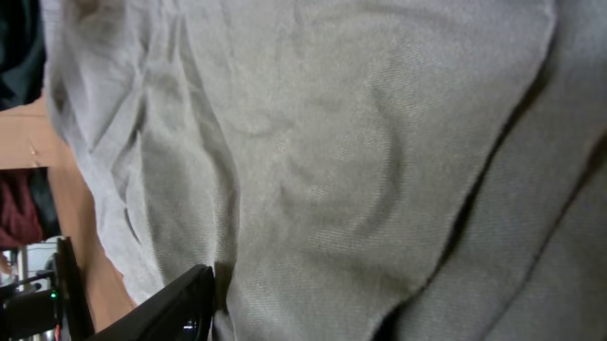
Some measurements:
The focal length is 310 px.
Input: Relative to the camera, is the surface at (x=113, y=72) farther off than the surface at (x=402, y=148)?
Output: yes
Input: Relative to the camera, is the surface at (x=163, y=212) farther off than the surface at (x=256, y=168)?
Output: yes
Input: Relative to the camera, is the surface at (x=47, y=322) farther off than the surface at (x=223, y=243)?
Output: yes
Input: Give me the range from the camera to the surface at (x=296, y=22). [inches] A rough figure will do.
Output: around 4 in
